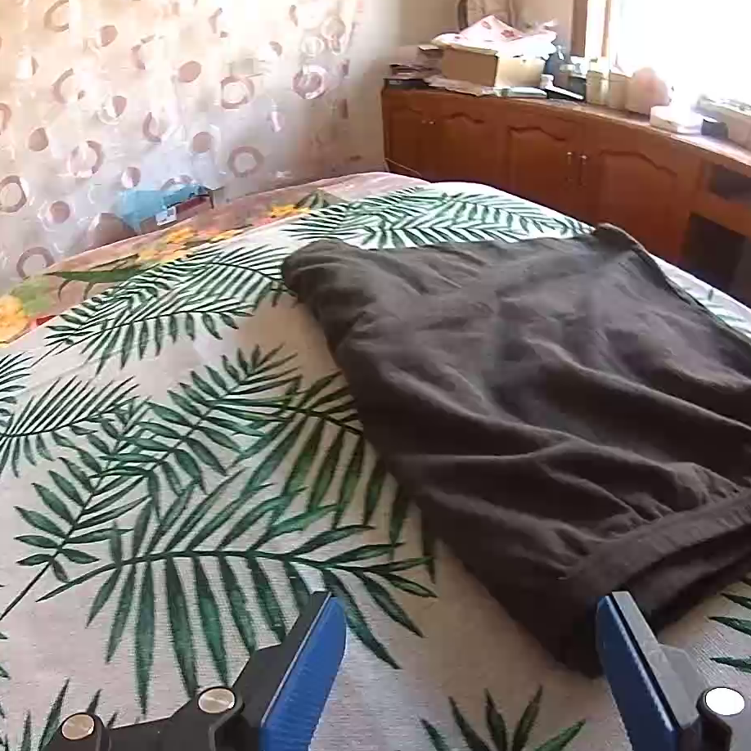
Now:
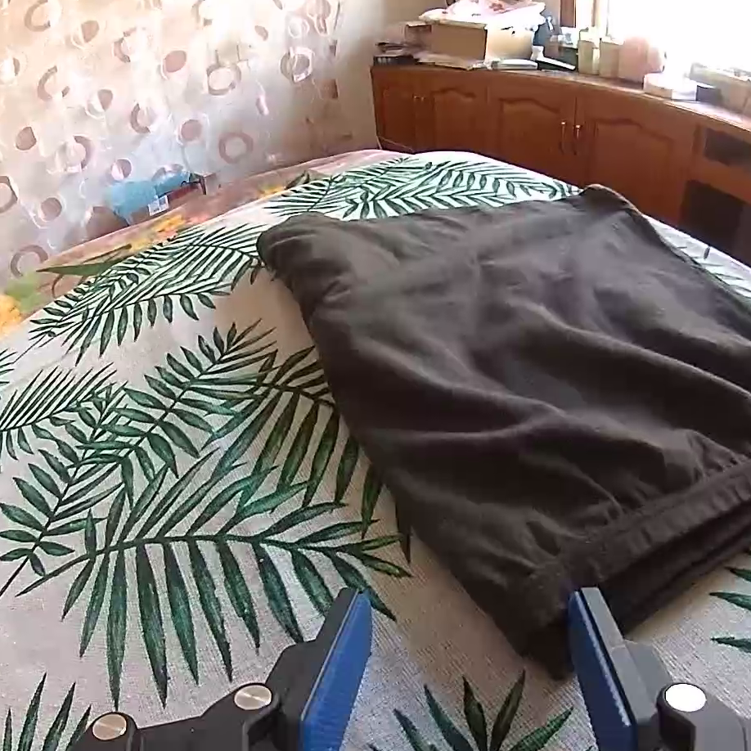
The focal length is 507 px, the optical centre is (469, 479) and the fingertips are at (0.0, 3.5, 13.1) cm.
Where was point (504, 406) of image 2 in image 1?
[526, 435]
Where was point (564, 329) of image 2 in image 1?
[578, 368]
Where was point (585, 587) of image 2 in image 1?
[615, 591]
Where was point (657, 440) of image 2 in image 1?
[669, 466]
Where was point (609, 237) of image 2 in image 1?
[619, 277]
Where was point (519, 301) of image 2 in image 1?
[536, 339]
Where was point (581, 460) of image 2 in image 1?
[601, 480]
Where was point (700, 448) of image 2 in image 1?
[706, 477]
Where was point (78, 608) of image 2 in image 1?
[104, 615]
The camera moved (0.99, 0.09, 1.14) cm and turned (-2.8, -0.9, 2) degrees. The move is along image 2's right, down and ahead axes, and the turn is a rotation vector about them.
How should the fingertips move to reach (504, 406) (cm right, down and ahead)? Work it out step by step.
Same point in image 1: (526, 435)
Lens distortion: small
Corrected for the turn = (526, 435) rotated by (2.8, 0.9, -2) degrees = (532, 408)
Shift in x = 532 - 504 = 28 px
Pixels from centre = 532 - 469 = 63 px
Depth = (focal length * move right - pixels from centre * move ahead) / shift = (507 * 0.99 - 63 * 1.14) / 28 = (501.93 - 71.82) / 28 = 430.11 / 28 = 15.4 cm
Right of the camera = (x - centre x) * depth / focal length = (504 - 469) * 15.4 / 507 = 1.1 cm
Down from the camera = (y - centre y) * depth / focal length = (406 - 479) * 15.4 / 507 = -2.2 cm
Offset = (right, down, depth) - fingertips = (1.1, -2.2, 15.4) - (0.0, 3.5, 13.1) = (1.1, -5.7, 2.3) cm
Would closing now pinch that exact spot? no
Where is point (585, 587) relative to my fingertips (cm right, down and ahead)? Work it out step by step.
Same point in image 1: (615, 591)
Lens distortion: too large to triangulate
Depth ~ 11.1 cm
Right of the camera = (x - centre x) * depth / focal length = (585 - 469) * 11.1 / 507 = 2.5 cm
Down from the camera = (y - centre y) * depth / focal length = (587 - 479) * 11.1 / 507 = 2.4 cm
Offset = (right, down, depth) - fingertips = (2.5, 2.4, 11.1) - (0.0, 3.5, 13.1) = (2.5, -1.1, -2.0) cm
Would closing now pinch that exact spot? maybe
